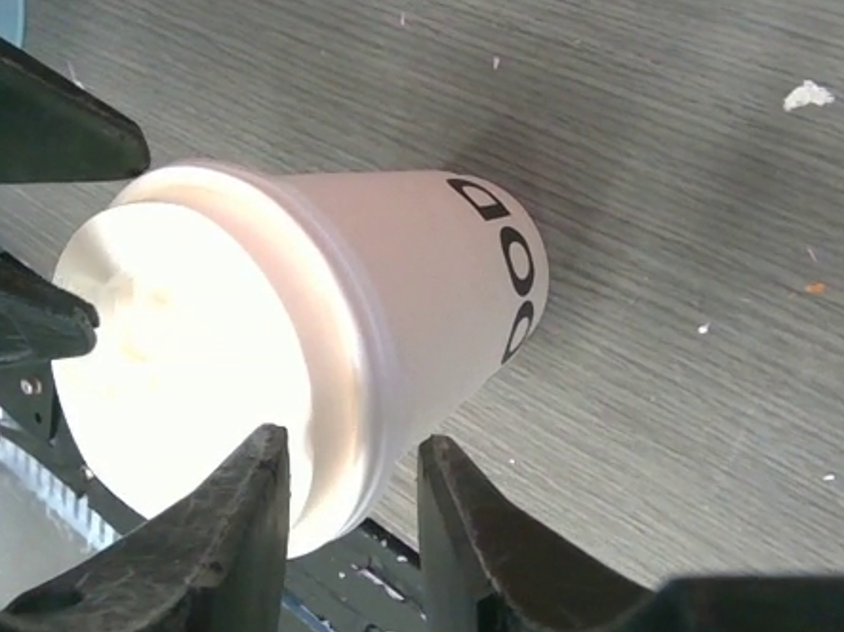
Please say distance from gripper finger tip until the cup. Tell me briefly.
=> 27 millimetres from the fingertips.
